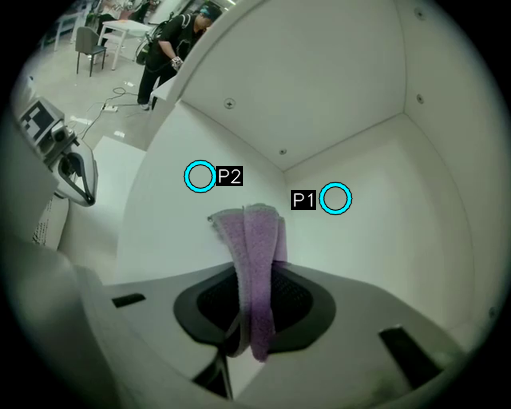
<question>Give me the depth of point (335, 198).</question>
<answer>195 mm</answer>
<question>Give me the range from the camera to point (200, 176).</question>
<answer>116 mm</answer>
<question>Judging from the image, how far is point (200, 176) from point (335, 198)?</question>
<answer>218 mm</answer>
